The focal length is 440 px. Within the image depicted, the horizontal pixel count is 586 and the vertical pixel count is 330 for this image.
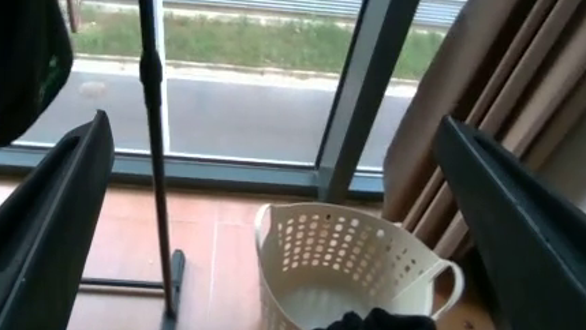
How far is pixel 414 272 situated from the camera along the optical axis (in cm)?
117.0

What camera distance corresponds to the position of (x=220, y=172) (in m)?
1.518

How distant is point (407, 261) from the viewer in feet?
3.837

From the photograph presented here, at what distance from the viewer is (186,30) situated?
1.266 meters

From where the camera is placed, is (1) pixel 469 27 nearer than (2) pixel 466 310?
Yes

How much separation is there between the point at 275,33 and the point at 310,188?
0.557m

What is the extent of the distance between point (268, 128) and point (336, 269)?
558 mm

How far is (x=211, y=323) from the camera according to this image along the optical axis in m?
1.230

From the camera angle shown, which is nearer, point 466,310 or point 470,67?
point 470,67

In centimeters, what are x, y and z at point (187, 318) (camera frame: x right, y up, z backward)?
(-29.8, -43.4, -121.9)

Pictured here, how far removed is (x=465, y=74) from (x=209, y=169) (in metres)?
0.837

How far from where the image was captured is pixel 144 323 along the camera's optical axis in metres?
1.174

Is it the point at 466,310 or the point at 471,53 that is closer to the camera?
the point at 471,53

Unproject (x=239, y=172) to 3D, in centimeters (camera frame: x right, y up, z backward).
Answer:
(-19.1, -2.7, -154.3)

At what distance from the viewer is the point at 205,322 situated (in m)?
1.226

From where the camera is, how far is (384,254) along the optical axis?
1.221 metres

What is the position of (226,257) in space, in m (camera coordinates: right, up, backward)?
(-0.208, -0.284, -1.340)

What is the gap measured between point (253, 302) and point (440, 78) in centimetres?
80.1

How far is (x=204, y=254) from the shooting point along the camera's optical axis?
1.325 meters

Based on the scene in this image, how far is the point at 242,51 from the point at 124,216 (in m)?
0.633

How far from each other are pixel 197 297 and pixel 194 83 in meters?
0.670
